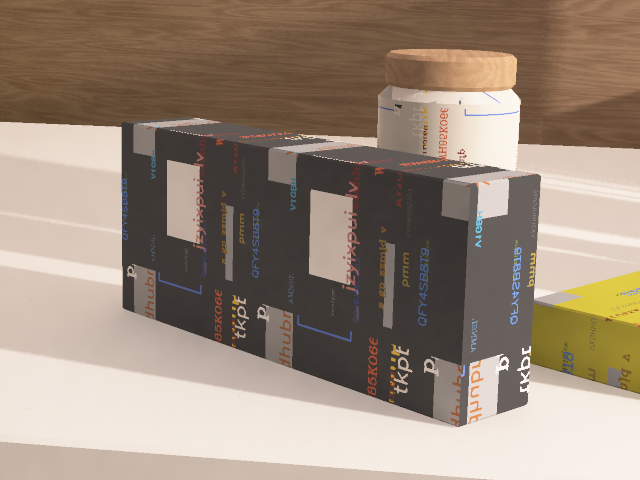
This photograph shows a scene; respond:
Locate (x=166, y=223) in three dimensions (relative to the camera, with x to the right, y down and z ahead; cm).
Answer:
(-6.6, -0.7, 56.9)

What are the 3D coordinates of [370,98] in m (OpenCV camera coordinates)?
(0.133, -0.372, 3.469)

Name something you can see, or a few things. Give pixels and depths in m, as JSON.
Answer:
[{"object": "box", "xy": [336, 260], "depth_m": 0.493}]

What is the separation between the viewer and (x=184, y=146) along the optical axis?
0.553 m

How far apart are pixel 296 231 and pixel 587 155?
680mm

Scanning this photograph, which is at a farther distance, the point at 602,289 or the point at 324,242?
the point at 602,289

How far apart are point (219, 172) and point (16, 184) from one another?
42.4 centimetres

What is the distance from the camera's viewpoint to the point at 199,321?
0.560 m

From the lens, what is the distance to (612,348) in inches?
19.88

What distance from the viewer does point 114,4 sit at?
148.01 inches

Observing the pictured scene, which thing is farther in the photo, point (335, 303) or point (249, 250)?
point (249, 250)

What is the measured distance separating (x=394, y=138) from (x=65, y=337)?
0.169 m

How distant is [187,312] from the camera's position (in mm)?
566

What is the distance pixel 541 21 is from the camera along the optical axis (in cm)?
323.8

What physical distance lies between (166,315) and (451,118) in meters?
0.151

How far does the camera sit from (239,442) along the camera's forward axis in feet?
1.441

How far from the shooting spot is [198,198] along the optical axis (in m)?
0.550

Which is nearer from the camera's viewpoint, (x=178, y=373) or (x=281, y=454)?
(x=281, y=454)
